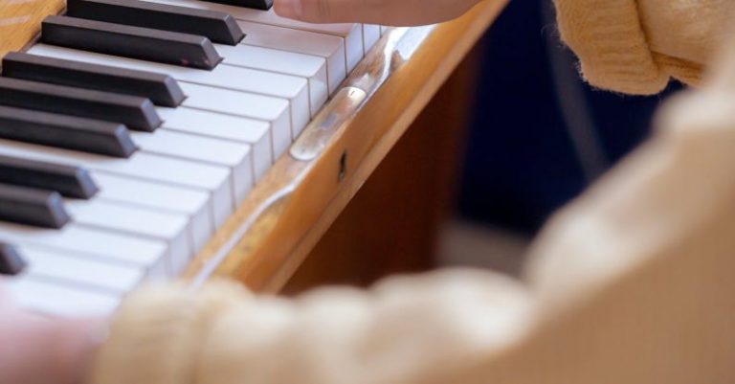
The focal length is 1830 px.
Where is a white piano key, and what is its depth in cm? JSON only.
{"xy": [224, 77], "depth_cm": 86.9}
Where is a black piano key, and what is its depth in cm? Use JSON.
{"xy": [131, 41], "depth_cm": 88.6}
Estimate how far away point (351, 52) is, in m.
0.92
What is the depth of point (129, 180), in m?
0.80
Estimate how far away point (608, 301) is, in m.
0.62
